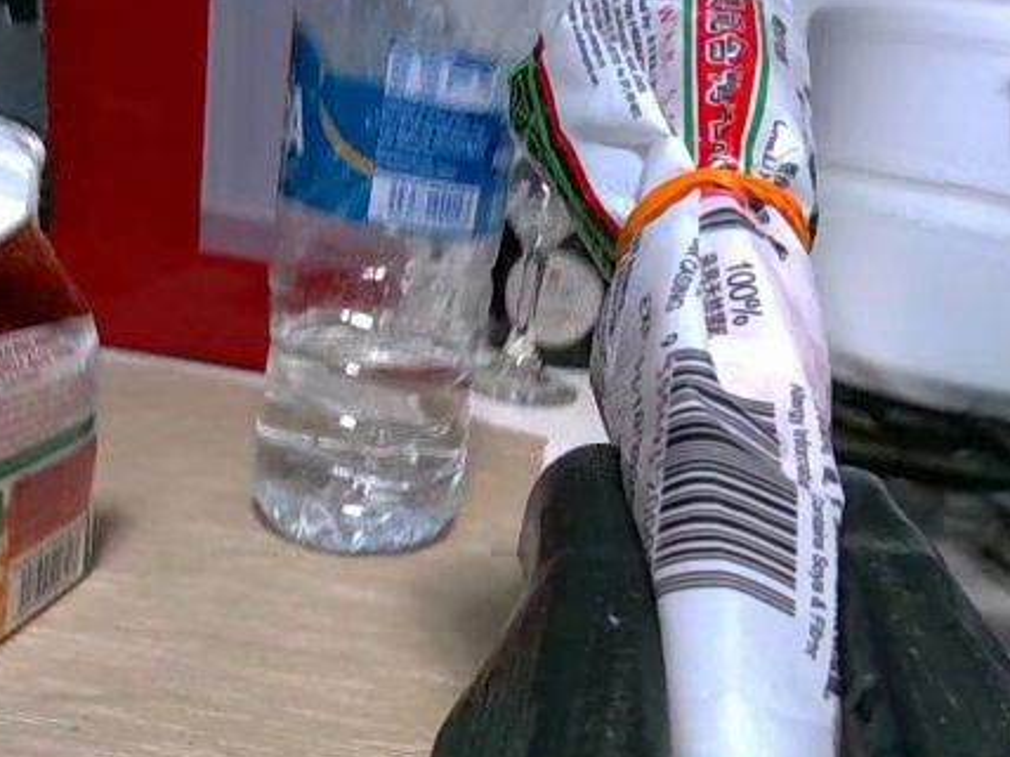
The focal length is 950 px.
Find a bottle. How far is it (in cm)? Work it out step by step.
Location: (418, 1)
Edges: (280, 201), (501, 222)
Span in pixels = sqrt((501 - 280)^2 + (222 - 201)^2) = 222 px
Actual span: about 5.5 cm
Depth = focal length * actual span / span in pixels = 950 * 5.5 / 222 = 23.5 cm
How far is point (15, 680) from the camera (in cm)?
18.4
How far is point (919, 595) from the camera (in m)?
0.066
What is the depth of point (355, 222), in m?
0.232
